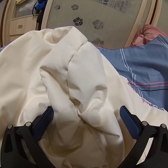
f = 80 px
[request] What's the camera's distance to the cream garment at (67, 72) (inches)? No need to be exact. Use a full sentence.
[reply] Judging by eye, the cream garment at (67, 72) is 4 inches from the camera.
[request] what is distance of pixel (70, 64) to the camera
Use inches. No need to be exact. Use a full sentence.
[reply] From the viewpoint of this photo, pixel (70, 64) is 4 inches away.
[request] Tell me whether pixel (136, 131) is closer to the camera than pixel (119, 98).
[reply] yep
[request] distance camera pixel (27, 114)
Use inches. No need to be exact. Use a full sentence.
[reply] In camera coordinates, pixel (27, 114) has a depth of 3 inches.
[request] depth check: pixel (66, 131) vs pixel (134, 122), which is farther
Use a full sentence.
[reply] Seen from the camera, of pixel (66, 131) and pixel (134, 122) the further one is pixel (66, 131).
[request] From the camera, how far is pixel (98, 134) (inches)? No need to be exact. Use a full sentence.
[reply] Looking through the camera, pixel (98, 134) is about 4 inches away.
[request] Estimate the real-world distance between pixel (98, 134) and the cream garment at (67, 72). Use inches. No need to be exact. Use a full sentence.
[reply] The distance separating pixel (98, 134) and the cream garment at (67, 72) is roughly 4 inches.
